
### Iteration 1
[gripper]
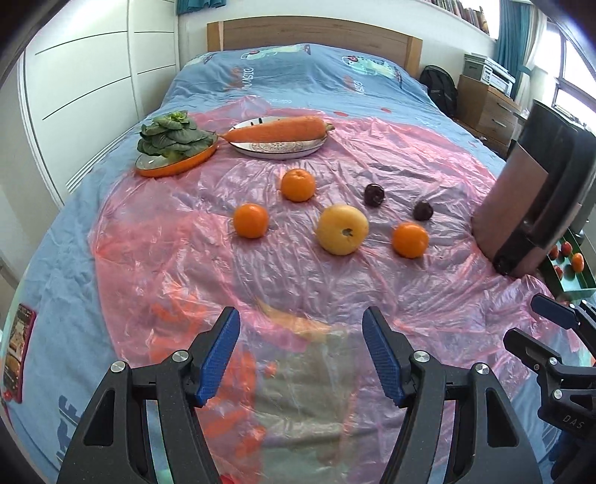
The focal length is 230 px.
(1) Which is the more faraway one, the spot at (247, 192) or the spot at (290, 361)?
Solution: the spot at (247, 192)
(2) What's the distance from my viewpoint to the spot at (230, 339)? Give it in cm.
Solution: 10.1 centimeters
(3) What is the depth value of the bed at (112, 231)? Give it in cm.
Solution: 22.0 centimeters

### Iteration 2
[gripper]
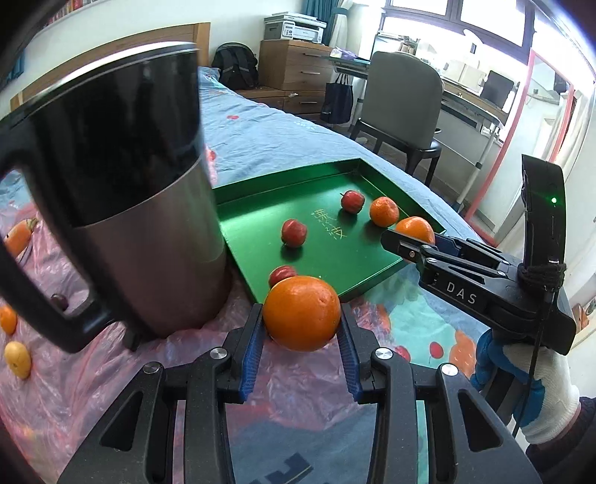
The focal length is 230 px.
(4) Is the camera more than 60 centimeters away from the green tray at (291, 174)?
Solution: no

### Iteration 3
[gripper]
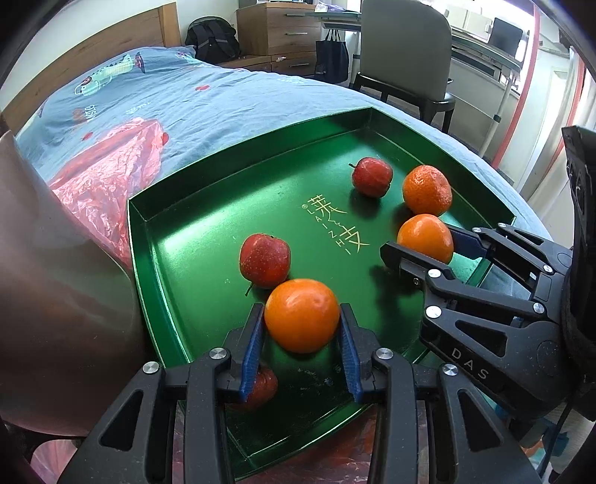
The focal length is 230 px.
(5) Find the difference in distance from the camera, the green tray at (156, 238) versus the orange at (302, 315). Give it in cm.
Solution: 7.9 centimeters
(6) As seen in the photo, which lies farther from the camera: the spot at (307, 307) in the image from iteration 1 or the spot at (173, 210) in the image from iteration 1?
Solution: the spot at (173, 210) in the image from iteration 1
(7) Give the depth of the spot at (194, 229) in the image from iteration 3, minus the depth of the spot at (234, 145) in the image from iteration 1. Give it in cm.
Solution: -16.8 centimeters
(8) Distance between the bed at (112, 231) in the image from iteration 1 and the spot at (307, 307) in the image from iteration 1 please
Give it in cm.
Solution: 25.8 centimeters
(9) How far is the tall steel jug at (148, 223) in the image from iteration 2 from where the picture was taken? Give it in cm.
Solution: 11.1 centimeters
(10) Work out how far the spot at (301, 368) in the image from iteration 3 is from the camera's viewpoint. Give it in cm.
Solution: 12.1 centimeters
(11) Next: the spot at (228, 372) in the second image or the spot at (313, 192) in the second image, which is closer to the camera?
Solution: the spot at (228, 372) in the second image
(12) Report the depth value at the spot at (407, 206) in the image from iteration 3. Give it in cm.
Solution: 18.8 centimeters
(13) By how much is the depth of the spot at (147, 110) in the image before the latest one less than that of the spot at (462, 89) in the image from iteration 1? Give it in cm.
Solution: 108.7 centimeters
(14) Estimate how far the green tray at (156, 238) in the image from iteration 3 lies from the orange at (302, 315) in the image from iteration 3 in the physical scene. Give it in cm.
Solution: 15.4 centimeters
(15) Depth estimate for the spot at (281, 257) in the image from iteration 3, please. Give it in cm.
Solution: 13.5 centimeters
